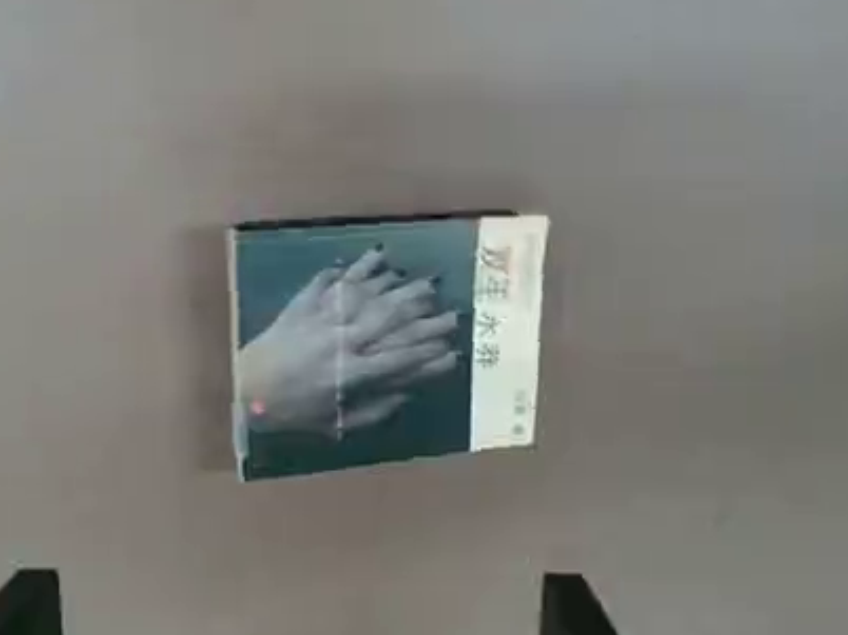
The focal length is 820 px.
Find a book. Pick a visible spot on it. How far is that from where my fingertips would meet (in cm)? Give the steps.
Where the fingertips would meet: at (306, 585), depth ≈ 15.6 cm
Book: at (384, 330), depth ≈ 52.6 cm
Forward = object depth − fingertip depth = 52.6 − 15.6 = 37.0 cm
Right of the fingertips ≈ 3.1 cm
Down from the fingertips ≈ -4.4 cm
Total distance = √(forward² + right² + down²) = √(37.0² + 3.1² + (-4.4)²) = 37.4 cm
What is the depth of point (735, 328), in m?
0.611
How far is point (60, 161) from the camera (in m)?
0.477
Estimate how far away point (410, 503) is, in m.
0.593
